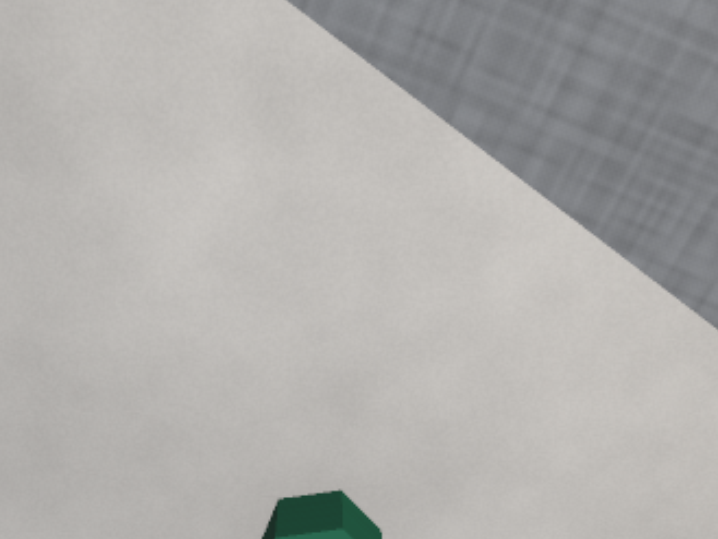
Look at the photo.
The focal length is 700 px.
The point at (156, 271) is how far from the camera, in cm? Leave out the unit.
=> 14.1
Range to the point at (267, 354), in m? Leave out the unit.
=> 0.149
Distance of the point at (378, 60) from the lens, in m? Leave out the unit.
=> 0.131
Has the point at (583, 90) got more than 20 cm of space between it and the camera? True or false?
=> False.
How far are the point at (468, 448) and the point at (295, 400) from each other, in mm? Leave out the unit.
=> 40
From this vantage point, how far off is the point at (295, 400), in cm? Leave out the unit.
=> 15.3
